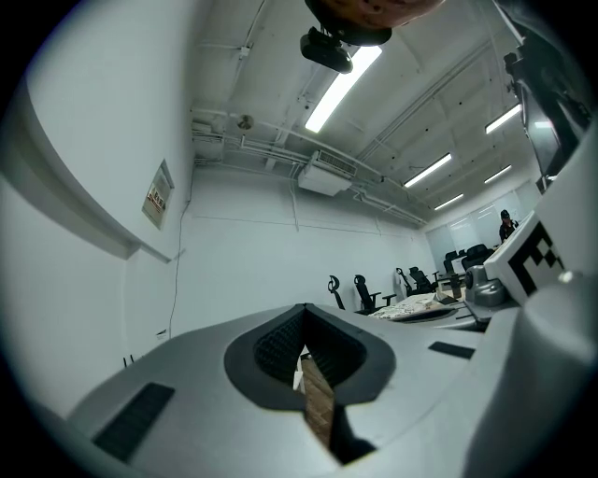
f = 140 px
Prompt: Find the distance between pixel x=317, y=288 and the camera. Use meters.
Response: around 2.10 m

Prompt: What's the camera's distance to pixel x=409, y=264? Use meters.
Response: around 3.79 m

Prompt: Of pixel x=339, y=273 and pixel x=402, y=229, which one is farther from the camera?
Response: pixel x=402, y=229

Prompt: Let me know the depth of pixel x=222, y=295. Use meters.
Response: around 1.49 m

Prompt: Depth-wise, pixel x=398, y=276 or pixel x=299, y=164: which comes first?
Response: pixel x=299, y=164

